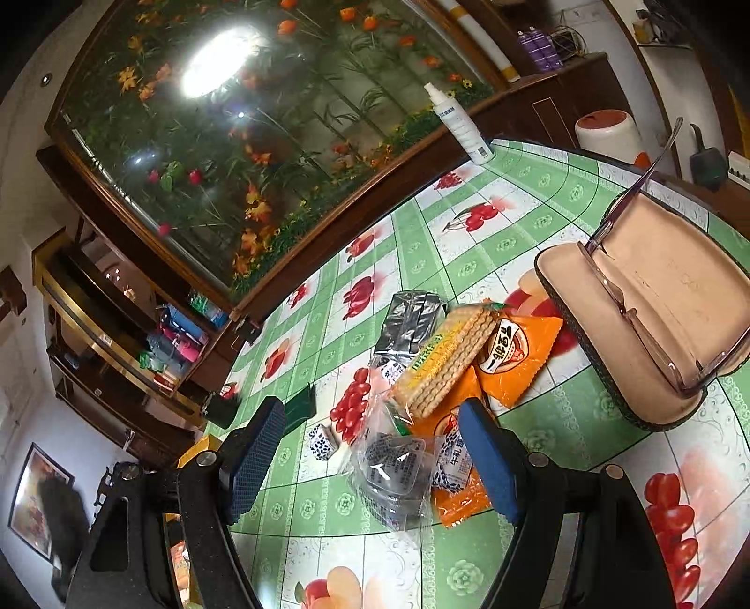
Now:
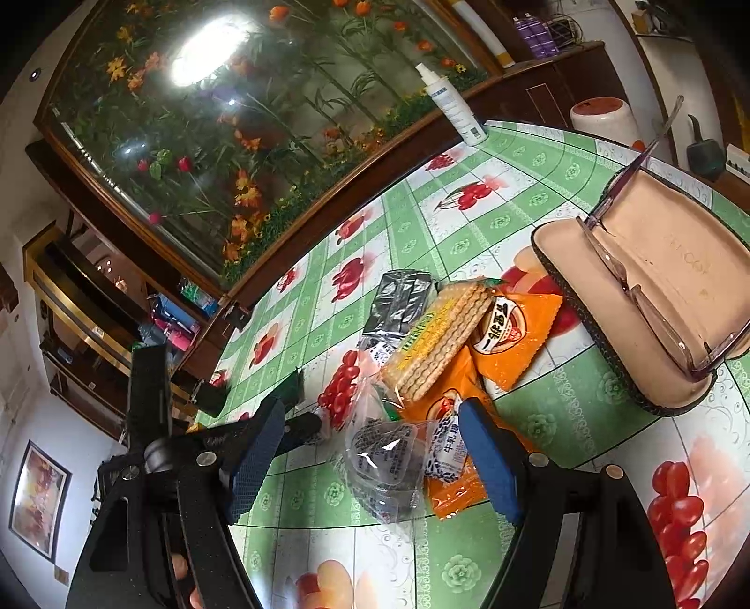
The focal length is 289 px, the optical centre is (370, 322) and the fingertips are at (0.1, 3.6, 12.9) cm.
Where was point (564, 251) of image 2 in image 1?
[565, 276]
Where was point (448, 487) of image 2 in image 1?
[454, 497]
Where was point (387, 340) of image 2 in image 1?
[397, 359]
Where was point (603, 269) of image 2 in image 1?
[601, 292]
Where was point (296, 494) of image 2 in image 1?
[308, 504]
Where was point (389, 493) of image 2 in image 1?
[399, 502]
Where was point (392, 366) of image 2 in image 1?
[402, 384]
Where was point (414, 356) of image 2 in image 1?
[423, 375]
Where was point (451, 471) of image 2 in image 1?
[457, 482]
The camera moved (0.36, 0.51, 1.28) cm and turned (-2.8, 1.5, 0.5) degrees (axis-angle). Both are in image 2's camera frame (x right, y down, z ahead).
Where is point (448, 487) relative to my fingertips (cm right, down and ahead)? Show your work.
In image 1: (454, 497)
Lens distortion: too large to triangulate
Estimated depth ~ 13.4 cm
Right of the camera ~ 4.2 cm
Down from the camera ~ 9.0 cm
From the fingertips = (right, down, depth) - fingertips = (4.2, 9.0, 13.4) - (0.1, 3.6, 12.9) = (4.1, 5.4, 0.5) cm
Between the fingers? no
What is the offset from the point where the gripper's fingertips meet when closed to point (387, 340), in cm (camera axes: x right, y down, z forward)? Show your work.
In image 1: (397, 359)
Lens distortion: small
Without the rotation = (397, 359) rotated by (2.8, -1.5, -0.5) degrees = (390, 344)
Parallax in y = 344 - 340 = 4 px, too small to triangulate
Estimated depth ~ 23.9 cm
Right of the camera = (x - centre x) * depth / focal length = (387 - 370) * 23.9 / 289 = 1.4 cm
Down from the camera = (y - centre y) * depth / focal length = (340 - 322) * 23.9 / 289 = 1.5 cm
From the fingertips = (right, down, depth) - fingertips = (1.4, 1.5, 23.9) - (0.1, 3.6, 12.9) = (1.3, -2.1, 11.0) cm
Between the fingers? no
